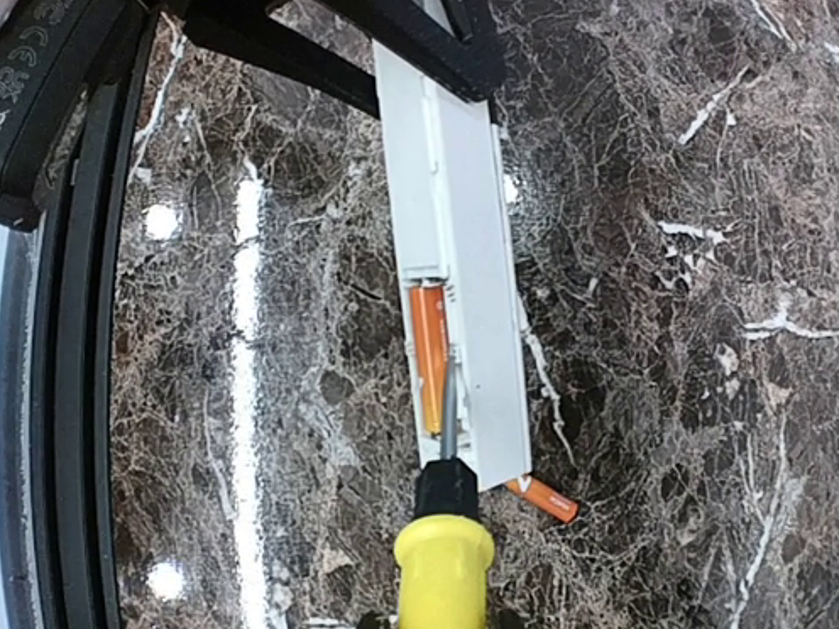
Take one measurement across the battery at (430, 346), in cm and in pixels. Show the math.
True size ≈ 4.4 cm
Opposite edges: (425, 283), (437, 434)
Size in pixels = √((437 − 425)² + (434 − 283)²) = 151 px
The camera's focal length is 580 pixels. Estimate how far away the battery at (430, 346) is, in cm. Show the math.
Depth = focal length × true size / size in pixels = 580 × 4.4 / 151 = 16.9 cm
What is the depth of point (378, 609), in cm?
26.2
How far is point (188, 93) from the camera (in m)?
0.306
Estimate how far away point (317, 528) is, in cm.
26.9
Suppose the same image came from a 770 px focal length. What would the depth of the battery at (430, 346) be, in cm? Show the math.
Depth = focal length × true size / size in pixels = 770 × 4.4 / 151 = 22.4 cm
